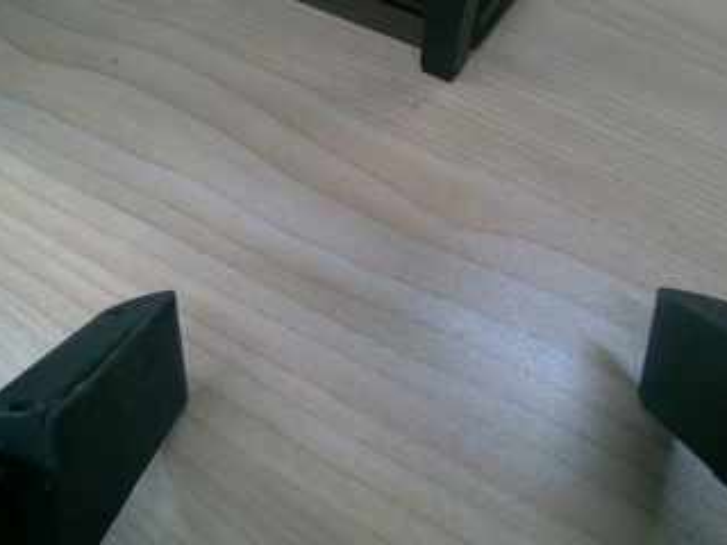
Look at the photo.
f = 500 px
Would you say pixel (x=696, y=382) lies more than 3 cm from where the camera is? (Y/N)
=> Y
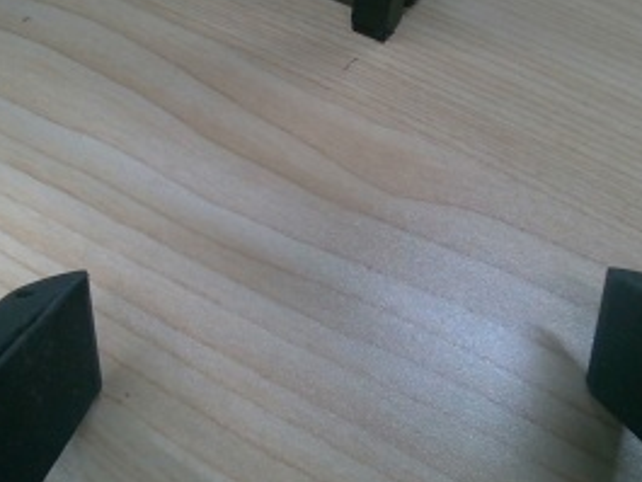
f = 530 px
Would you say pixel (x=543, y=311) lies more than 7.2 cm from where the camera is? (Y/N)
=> Y
